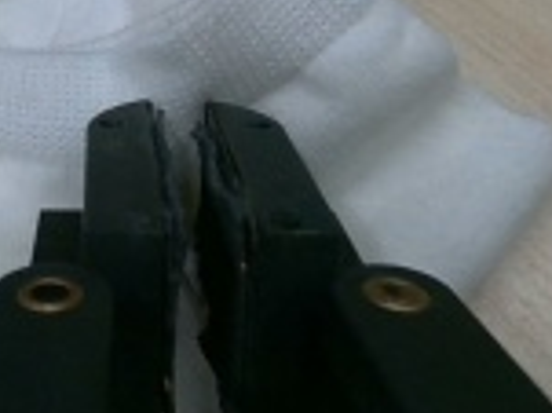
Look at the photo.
estimated depth of the surface at [85, 338] (m) = 0.062
farther one between the surface at [155, 31] and the surface at [429, 294] = surface at [155, 31]
the surface at [283, 184] camera distance (m) = 0.077
the surface at [330, 144] depth estimate (m) = 0.092
distance from the surface at [133, 63] to the surface at [429, 294] (m) = 0.043
camera range to the surface at [221, 89] (m) = 0.093
